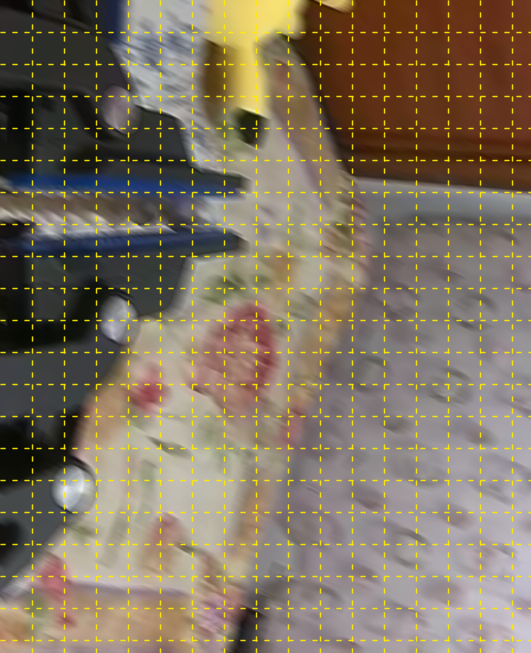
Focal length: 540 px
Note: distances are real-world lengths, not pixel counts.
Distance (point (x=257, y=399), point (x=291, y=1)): 876 millimeters
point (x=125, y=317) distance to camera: 87 millimeters
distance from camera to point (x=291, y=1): 696 millimeters
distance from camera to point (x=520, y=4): 796 millimeters
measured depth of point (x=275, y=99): 1009 millimeters
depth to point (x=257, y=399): 1285 millimeters
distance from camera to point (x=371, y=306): 2272 millimeters
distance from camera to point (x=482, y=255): 2145 millimeters
